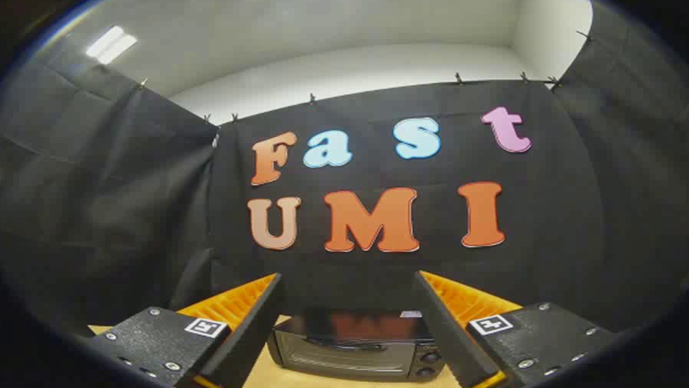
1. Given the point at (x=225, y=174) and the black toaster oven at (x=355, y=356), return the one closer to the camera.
The black toaster oven at (x=355, y=356).
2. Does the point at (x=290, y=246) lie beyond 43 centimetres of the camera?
Yes.
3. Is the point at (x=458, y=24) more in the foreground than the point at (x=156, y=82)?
Yes.
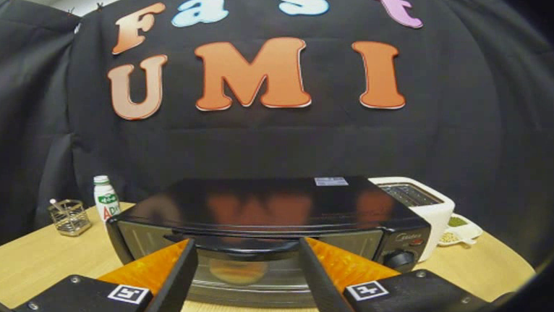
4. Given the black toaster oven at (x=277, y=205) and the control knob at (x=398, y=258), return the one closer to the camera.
The control knob.
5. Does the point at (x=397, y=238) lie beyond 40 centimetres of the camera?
No.
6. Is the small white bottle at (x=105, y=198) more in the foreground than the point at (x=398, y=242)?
No.
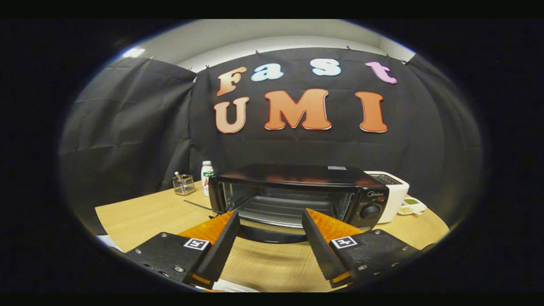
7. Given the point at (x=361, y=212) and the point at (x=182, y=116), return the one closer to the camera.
The point at (x=361, y=212).
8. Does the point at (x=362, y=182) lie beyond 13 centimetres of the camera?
Yes.
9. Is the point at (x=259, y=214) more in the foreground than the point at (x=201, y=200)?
Yes.
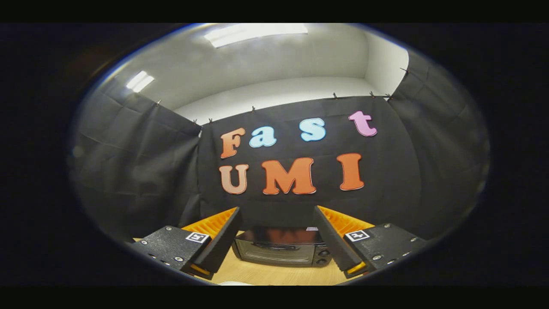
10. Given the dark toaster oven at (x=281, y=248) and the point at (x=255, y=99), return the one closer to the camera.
The dark toaster oven at (x=281, y=248).
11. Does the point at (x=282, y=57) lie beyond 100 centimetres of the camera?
Yes.
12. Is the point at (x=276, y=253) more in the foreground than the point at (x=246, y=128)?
Yes.
